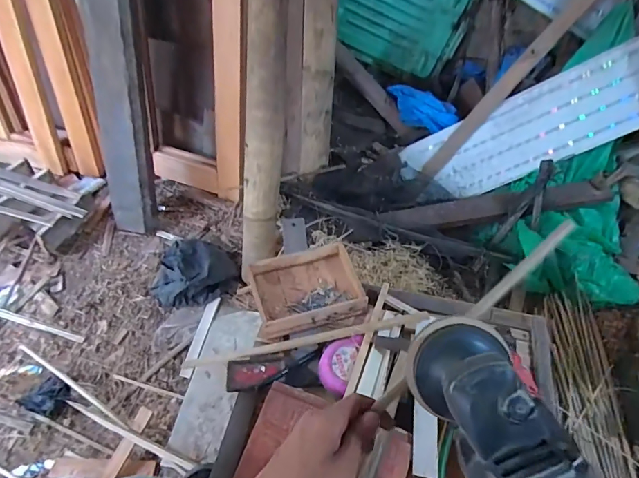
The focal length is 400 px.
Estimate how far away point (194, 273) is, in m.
0.983
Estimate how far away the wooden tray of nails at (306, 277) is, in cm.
61.0
